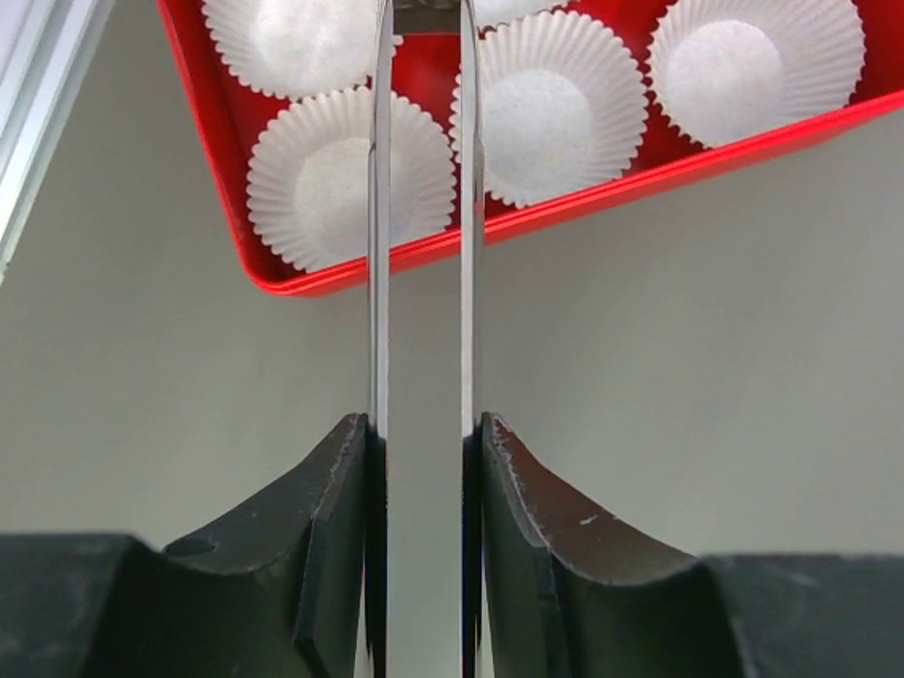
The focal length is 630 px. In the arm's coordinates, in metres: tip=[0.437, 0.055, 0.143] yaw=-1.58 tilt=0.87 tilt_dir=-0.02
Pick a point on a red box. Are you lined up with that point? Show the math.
Red box: pixel (885, 16)
Spot straight below the gripper: (422, 393)
Offset right in the picture ≈ 0.168 m
Offset up in the picture ≈ 0.139 m
Picture right, in the arm's axes = (cos(yaw), sin(yaw)) = (cos(-1.58), sin(-1.58)) = (-0.009, -1.000)
Picture up, in the arm's axes = (-sin(yaw), cos(yaw)) = (1.000, -0.009)
Move = offset right * picture right + offset up * picture up = 0.168 * (-0.009, -1.000) + 0.139 * (1.000, -0.009) = (0.137, -0.169) m
Goal = tip + move = (0.437, 0.055) + (0.137, -0.169) = (0.574, -0.114) m
Length of the move = sqrt(0.137^2 + (-0.169)^2) = 0.218 m
Lined up (within 0.02 m)? 0.218 >= 0.02, so no
